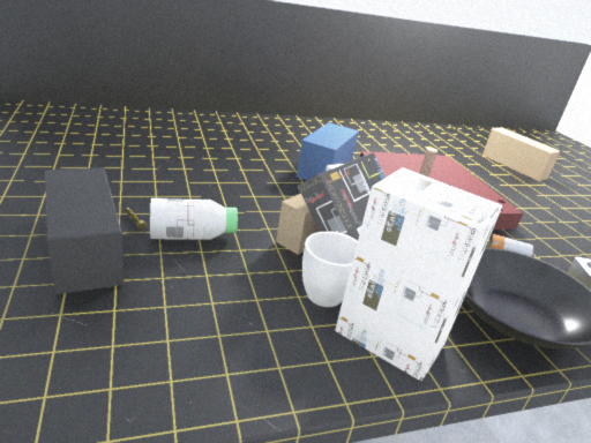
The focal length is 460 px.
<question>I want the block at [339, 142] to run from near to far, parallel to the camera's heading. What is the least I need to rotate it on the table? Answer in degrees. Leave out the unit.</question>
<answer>19</answer>
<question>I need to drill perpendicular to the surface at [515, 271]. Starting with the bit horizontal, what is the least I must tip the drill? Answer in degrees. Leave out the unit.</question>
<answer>46</answer>
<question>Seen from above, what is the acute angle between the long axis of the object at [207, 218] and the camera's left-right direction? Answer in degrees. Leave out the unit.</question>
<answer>12</answer>
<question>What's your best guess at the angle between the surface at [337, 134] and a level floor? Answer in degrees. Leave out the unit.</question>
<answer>0</answer>
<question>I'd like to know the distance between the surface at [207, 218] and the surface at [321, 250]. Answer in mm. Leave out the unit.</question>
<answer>134</answer>
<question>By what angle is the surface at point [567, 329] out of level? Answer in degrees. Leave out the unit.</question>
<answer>32</answer>
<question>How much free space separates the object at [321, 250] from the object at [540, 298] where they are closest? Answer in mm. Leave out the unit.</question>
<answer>104</answer>
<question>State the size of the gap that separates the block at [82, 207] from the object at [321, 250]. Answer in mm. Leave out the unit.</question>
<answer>173</answer>
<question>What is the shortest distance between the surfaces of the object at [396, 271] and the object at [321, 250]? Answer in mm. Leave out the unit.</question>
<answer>6</answer>
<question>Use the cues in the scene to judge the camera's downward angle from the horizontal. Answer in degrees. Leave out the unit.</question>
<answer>29</answer>
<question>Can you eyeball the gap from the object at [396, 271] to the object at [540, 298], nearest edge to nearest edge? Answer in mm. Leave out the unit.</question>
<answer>36</answer>
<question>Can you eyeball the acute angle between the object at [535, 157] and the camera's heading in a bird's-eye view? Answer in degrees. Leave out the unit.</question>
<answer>39</answer>
